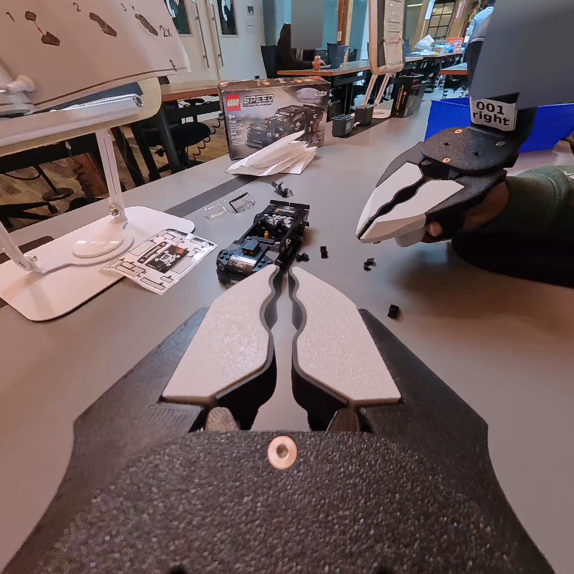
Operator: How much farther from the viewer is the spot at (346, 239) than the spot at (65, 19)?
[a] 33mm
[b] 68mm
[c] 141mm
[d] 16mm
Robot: [c] 141mm
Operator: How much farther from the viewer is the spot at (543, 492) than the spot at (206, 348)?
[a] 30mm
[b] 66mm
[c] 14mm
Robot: [b] 66mm
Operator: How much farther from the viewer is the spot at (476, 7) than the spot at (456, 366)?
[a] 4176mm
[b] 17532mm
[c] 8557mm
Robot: [a] 4176mm
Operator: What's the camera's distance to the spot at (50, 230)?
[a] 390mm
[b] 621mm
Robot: [a] 390mm
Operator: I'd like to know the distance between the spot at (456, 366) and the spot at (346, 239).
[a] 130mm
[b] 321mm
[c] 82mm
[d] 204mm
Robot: [d] 204mm
